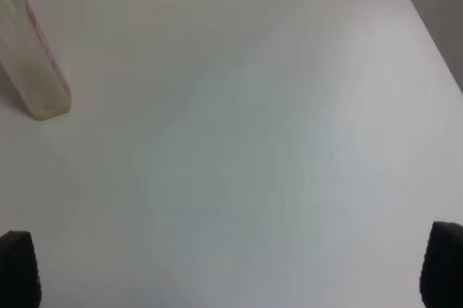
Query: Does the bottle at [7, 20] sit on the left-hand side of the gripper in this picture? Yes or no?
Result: yes
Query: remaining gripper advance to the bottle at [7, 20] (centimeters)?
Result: approximately 26.5 centimeters
